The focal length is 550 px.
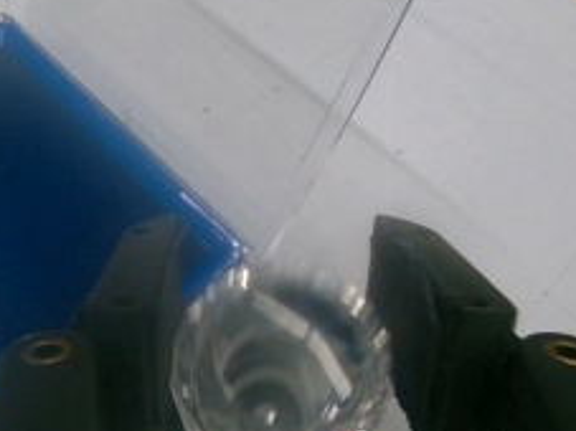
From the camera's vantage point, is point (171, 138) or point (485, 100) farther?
point (485, 100)

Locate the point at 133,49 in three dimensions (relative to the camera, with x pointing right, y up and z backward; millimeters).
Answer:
(-63, 67, -222)

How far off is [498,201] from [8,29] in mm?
187

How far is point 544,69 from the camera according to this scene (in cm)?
24.8

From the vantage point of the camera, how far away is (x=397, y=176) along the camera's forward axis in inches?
8.01

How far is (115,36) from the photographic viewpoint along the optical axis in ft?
0.738

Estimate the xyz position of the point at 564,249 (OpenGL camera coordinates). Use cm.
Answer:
(9.3, -1.2, -19.6)

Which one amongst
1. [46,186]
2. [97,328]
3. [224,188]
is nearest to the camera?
[97,328]

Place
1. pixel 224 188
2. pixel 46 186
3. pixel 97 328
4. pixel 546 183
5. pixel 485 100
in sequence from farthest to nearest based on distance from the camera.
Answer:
pixel 485 100 > pixel 546 183 > pixel 224 188 > pixel 46 186 > pixel 97 328

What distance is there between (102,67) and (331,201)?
10.5 cm

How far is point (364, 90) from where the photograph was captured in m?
0.226

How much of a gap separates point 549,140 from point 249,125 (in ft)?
0.380

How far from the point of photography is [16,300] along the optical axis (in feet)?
0.464

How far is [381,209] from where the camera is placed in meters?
0.194

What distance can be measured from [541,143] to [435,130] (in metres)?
0.042

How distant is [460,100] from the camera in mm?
231

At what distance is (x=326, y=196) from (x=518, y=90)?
0.103m

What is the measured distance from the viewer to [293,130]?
0.686ft

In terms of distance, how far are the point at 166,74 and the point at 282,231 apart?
8.4cm

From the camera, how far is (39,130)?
0.572 feet

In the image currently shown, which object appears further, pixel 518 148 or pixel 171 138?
pixel 518 148

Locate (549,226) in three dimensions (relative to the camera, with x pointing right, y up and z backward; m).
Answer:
(0.090, -0.004, -0.200)
